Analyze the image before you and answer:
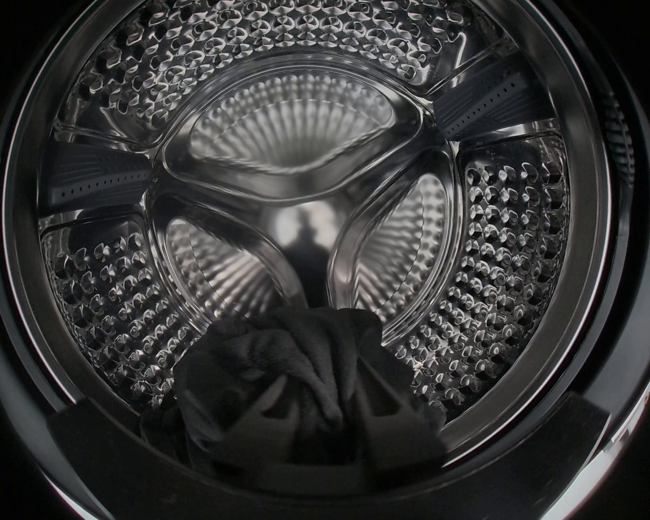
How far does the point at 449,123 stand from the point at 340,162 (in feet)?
0.447

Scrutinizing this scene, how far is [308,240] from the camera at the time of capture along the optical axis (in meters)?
0.217

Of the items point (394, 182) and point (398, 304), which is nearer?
point (394, 182)

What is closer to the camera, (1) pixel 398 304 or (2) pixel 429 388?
(2) pixel 429 388

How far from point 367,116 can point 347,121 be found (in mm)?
29

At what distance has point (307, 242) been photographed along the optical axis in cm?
21.8

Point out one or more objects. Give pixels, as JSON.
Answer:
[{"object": "dark garment", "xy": [298, 358]}]

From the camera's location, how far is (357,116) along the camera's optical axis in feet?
0.612

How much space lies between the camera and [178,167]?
0.583 feet

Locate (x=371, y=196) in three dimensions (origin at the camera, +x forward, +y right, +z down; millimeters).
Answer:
(207, 58, -77)

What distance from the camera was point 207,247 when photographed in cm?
22.3

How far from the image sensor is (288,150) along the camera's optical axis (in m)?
0.189

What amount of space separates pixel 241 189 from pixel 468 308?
0.334 meters

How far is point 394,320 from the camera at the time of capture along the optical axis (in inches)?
10.84

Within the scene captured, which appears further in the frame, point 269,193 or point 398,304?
point 398,304

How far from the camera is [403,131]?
185 millimetres

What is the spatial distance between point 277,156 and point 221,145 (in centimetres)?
8.0

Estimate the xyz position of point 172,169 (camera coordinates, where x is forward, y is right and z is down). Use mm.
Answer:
(176, -207, -123)
